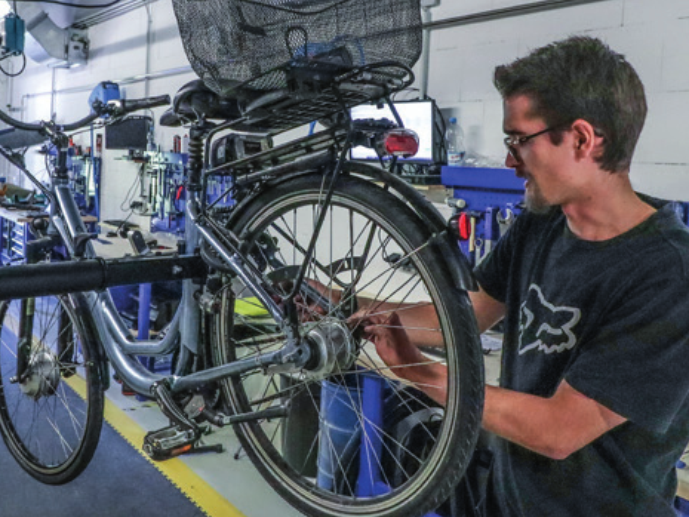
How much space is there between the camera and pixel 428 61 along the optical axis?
314 cm

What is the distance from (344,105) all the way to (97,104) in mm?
1048

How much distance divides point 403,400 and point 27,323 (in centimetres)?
148

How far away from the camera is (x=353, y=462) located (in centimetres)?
250

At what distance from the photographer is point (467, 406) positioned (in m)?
1.11

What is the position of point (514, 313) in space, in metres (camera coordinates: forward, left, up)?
(1.33, -0.35, -0.11)

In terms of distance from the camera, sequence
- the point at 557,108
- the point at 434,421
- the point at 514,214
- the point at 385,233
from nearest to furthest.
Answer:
the point at 557,108
the point at 385,233
the point at 434,421
the point at 514,214

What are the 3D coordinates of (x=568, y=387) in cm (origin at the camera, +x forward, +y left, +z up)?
(102, -35, -20)

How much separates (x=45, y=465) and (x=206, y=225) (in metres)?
1.51

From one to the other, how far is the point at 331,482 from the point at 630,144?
1829mm

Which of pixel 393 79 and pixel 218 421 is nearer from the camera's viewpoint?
pixel 393 79

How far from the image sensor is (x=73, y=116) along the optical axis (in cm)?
718

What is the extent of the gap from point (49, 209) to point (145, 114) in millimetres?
3545

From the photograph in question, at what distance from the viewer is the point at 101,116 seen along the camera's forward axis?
6.33 feet

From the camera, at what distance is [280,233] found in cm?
160

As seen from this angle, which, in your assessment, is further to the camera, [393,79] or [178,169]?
[178,169]

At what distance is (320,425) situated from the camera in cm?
240

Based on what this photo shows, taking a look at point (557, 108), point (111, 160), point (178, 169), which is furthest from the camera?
point (111, 160)

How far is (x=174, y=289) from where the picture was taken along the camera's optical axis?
4.27 m

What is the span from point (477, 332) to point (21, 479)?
8.48 ft

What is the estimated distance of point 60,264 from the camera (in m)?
1.33

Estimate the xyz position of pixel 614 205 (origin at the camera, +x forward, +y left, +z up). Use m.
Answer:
(1.12, -0.48, 0.10)

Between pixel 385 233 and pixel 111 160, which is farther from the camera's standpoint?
pixel 111 160
